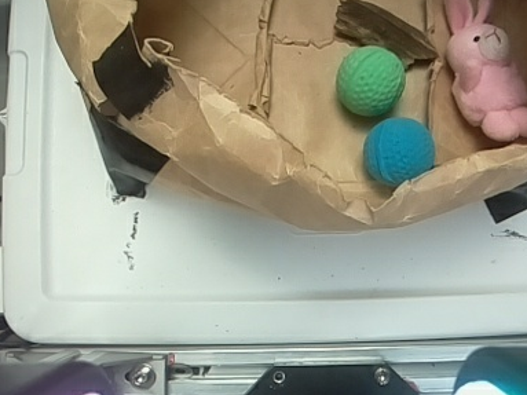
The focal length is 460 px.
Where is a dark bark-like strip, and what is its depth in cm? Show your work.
Pixel: (384, 28)
Opposite edges: (337, 11), (435, 57)
Span in the image = sqrt((435 - 337)**2 + (57 - 11)**2) = 108 px
True span ~ 6.7 cm
Depth = focal length * true span / span in the image = 460 * 6.7 / 108 = 28.5 cm
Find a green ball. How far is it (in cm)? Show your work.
Pixel: (372, 80)
Opposite edges: (370, 46), (370, 117)
Span in the image = 117 - 46 = 71 px
True span ~ 4.1 cm
Depth = focal length * true span / span in the image = 460 * 4.1 / 71 = 26.6 cm
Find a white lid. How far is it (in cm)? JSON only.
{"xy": [306, 280], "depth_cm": 28.3}
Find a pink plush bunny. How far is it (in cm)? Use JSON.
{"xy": [485, 68], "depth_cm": 25.6}
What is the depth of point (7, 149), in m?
0.287
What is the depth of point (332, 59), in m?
0.291
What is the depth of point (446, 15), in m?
0.283
